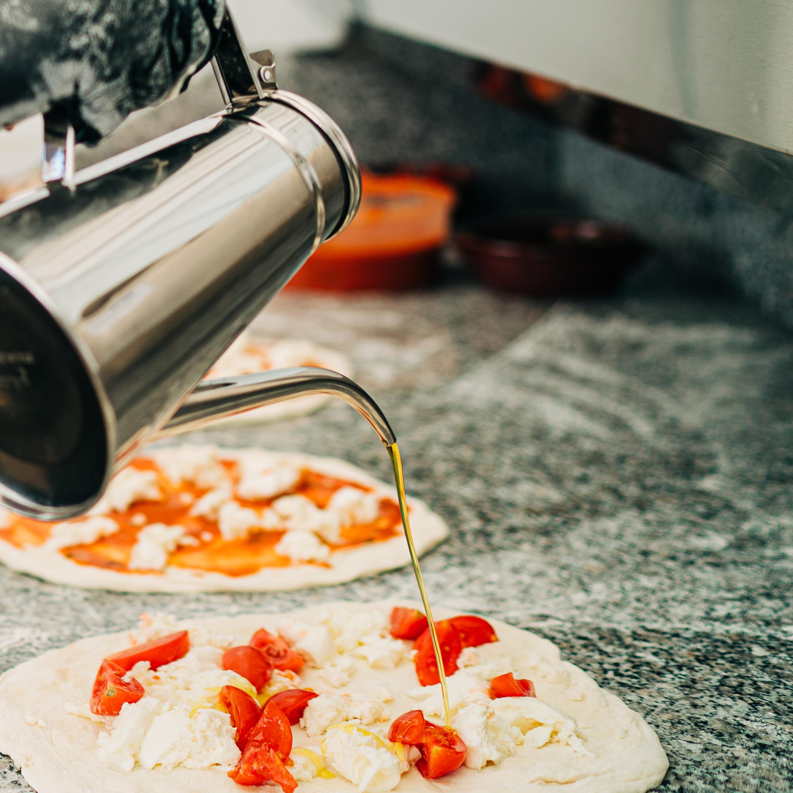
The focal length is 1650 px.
I want to know how far the raw pizza dough at pixel (210,580) is from the second pizza in background at pixel (277,359). [millimetres] Number only.
359
Check which of the second pizza in background at pixel (277,359) and the raw pizza dough at pixel (210,580) is farther from the camera.
second pizza in background
Find the distance between the fresh mozzarella chunk at pixel (189,740) and the camera. [millimetres] Number only.
817
Depth estimate for the red tomato piece at pixel (154,652), please. [millimetres] Number only.
870
Find the real distance, not the image one, between the fresh mozzarella chunk at pixel (189,740) and the dark round bowl at pixel (550,255). [millimetres] Number only.
770
Pixel (254,234) nearer to the lens than the dark round bowl? Return a boolean.
true
Which has the lower depth value, the orange plastic container or pixel (129,61)?
pixel (129,61)
